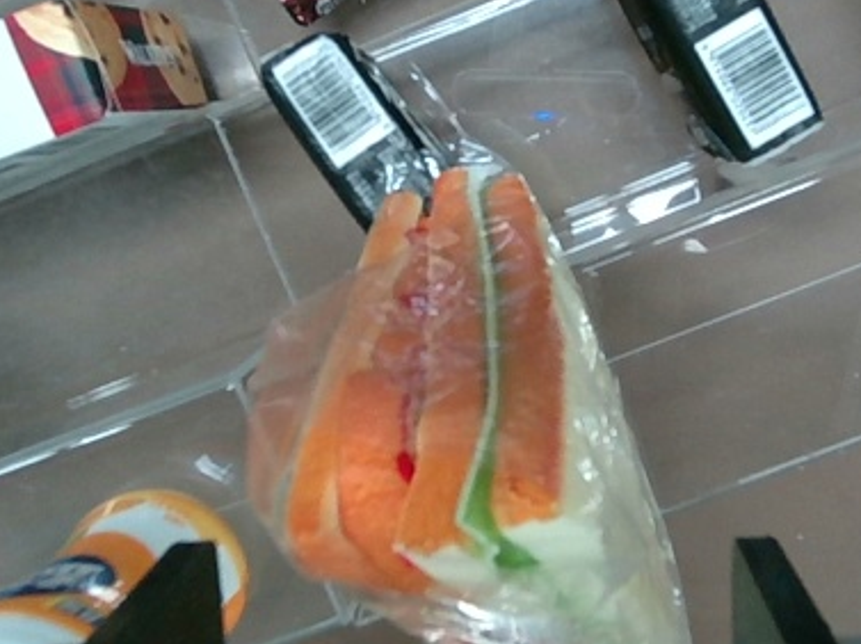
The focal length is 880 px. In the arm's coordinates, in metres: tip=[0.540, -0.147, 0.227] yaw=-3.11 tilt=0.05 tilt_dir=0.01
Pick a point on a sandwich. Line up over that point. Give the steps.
Sandwich: pixel (451, 430)
Spot straight below the gripper: (484, 547)
Offset right in the picture: about -0.004 m
Offset up in the picture: about 0.024 m
Picture right, in the arm's axes = (cos(yaw), sin(yaw)) = (cos(-3.11), sin(-3.11)) = (-1.000, -0.032)
Picture up, in the arm's axes = (-sin(yaw), cos(yaw)) = (0.032, -1.000)
Move = offset right * picture right + offset up * picture up = -0.004 * (-1.000, -0.032) + 0.024 * (0.032, -1.000) = (0.005, -0.024) m
Goal = tip + move = (0.540, -0.147) + (0.005, -0.024) = (0.545, -0.171) m
Distance to move = sqrt(0.005^2 + (-0.024)^2) = 0.025 m
Lined up to begin with (within 0.02 m)? 0.025 >= 0.02, so no
